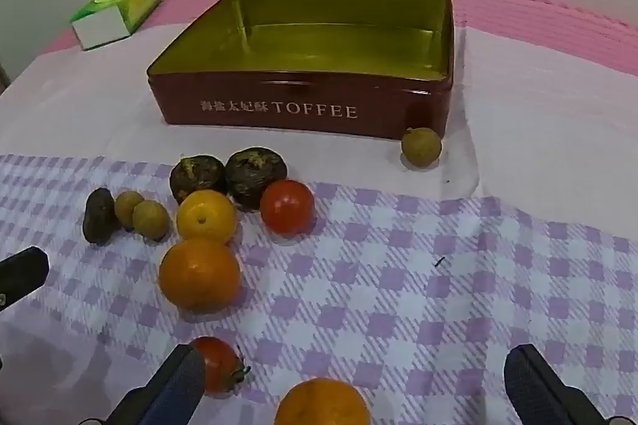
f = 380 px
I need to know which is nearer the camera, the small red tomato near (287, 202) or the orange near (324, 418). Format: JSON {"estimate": "orange"}
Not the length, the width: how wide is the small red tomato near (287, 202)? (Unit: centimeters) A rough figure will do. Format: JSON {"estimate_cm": 3}
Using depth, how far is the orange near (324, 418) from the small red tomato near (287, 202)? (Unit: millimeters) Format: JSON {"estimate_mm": 116}
